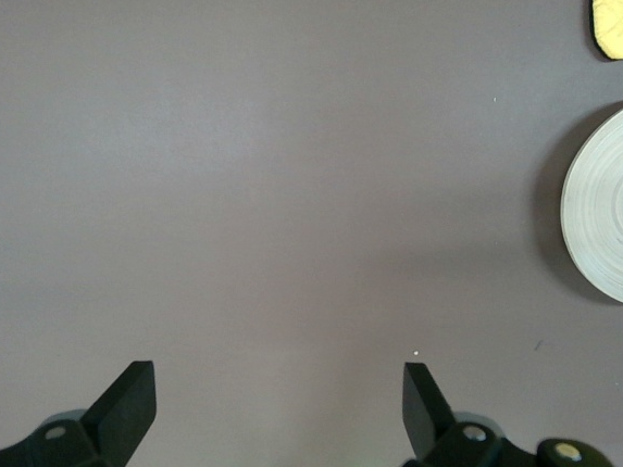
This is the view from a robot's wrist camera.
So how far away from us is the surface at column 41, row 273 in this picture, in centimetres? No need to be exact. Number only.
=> 66
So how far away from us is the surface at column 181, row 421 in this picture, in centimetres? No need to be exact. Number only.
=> 69
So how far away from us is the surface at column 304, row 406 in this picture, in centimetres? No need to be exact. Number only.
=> 68
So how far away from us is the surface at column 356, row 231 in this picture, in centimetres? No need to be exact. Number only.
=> 63
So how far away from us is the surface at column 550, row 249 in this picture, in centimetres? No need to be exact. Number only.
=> 63
